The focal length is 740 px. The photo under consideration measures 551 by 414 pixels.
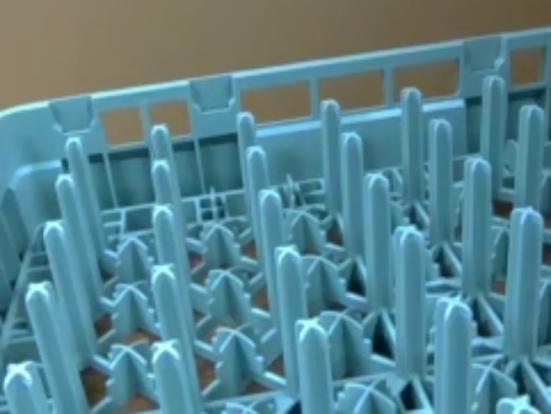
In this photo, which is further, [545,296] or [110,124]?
[110,124]

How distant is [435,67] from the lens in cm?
54.1

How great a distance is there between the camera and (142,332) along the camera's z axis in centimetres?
41.5

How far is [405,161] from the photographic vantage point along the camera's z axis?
483 millimetres

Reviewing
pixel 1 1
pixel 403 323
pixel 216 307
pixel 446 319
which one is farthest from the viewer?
pixel 1 1

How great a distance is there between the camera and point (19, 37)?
560mm

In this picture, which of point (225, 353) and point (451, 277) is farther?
point (451, 277)

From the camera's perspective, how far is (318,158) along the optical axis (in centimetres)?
50.1

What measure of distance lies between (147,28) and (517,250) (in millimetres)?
350

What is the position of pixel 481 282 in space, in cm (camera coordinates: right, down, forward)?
(10.9, 3.9, 40.2)

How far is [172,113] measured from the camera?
51.3 cm

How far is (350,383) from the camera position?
1.125 feet

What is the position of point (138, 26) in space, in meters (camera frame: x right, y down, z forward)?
(-0.108, -0.142, 0.571)

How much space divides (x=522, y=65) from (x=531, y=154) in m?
0.096

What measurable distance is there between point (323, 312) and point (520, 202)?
17.4 cm

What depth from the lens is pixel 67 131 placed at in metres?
0.474

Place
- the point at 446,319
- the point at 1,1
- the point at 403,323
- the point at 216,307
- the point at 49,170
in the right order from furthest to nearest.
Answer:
the point at 1,1 → the point at 49,170 → the point at 216,307 → the point at 403,323 → the point at 446,319

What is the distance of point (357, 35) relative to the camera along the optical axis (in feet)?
1.984

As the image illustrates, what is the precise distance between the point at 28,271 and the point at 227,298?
0.404 ft

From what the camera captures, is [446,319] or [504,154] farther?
[504,154]

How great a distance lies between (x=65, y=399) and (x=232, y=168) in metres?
0.217

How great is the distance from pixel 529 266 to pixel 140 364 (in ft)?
0.623

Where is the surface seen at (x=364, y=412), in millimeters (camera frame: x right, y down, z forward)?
(38, 89, 331)
